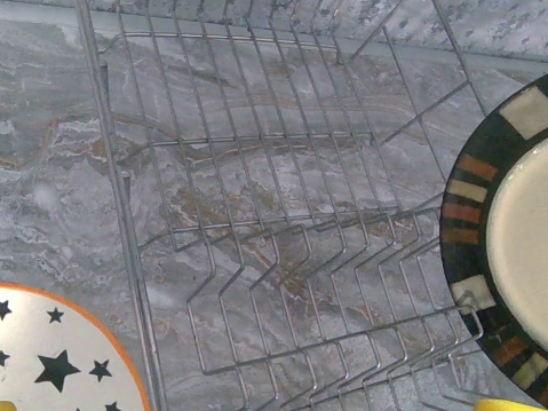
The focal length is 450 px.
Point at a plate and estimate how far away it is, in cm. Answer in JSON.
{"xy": [521, 202], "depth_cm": 30.0}
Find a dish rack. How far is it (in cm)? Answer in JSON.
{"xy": [296, 153], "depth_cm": 43.9}
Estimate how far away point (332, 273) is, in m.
0.405
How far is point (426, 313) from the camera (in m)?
0.432
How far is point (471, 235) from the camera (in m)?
0.333
